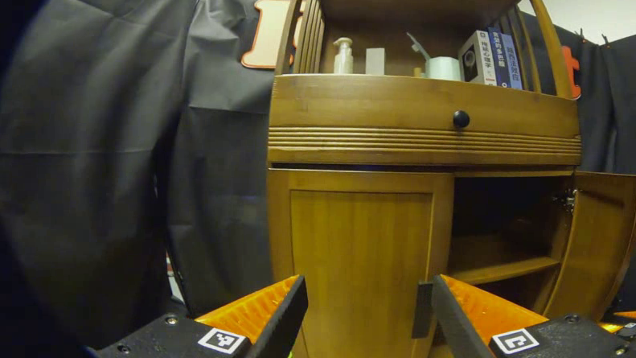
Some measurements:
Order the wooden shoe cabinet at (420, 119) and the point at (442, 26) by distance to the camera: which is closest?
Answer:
wooden shoe cabinet at (420, 119)
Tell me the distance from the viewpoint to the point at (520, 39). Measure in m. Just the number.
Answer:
0.448
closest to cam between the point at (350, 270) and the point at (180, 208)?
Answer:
point at (350, 270)
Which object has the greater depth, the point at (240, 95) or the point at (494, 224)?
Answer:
point at (240, 95)
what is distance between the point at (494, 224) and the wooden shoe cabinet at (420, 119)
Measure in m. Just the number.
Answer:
0.500
